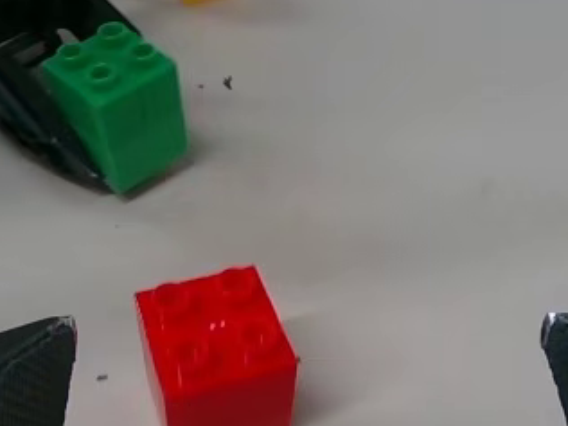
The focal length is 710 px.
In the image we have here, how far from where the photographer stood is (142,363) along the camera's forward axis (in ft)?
0.616

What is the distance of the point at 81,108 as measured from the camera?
0.210 meters

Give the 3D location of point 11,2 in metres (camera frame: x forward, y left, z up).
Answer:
(0.258, 0.099, 0.076)

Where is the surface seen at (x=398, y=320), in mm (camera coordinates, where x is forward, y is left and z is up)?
(200, -32, -30)

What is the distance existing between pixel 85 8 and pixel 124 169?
0.083 m

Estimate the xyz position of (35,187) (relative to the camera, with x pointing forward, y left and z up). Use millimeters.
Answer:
(236, 83, 8)

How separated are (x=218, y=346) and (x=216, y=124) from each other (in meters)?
0.125

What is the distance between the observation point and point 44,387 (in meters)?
0.084

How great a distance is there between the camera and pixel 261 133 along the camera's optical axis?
0.855 ft

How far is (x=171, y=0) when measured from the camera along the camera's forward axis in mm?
329

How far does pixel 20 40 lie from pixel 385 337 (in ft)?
0.573

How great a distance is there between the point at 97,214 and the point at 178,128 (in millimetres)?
38

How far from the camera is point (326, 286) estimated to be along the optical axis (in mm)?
209

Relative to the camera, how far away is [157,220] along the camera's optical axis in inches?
8.94

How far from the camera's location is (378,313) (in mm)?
202

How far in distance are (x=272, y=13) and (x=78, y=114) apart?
136mm

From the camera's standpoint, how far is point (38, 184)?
0.778 ft
